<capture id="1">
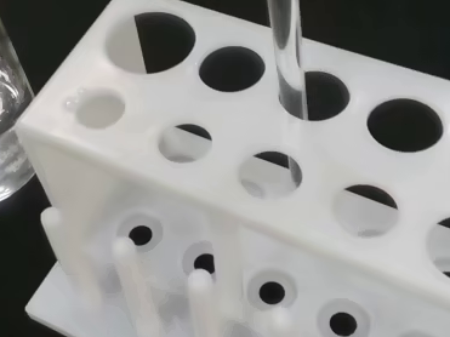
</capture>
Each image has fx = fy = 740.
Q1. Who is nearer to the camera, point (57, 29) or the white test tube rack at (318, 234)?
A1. The white test tube rack at (318, 234).

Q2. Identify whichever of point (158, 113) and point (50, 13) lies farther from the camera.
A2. Point (50, 13).

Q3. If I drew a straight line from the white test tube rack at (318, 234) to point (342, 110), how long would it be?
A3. 51 mm.

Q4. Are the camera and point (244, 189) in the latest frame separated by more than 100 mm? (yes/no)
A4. Yes.

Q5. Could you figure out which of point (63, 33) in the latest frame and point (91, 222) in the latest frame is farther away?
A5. Point (63, 33) in the latest frame.

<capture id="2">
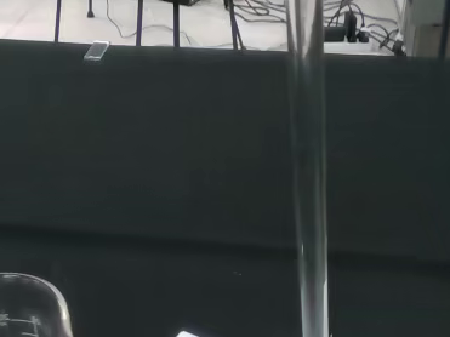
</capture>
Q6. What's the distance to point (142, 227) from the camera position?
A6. 523 mm.

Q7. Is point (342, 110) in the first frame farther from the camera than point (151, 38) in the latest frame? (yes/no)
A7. No.

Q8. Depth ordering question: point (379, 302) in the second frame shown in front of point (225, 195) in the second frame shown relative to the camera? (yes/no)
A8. Yes.

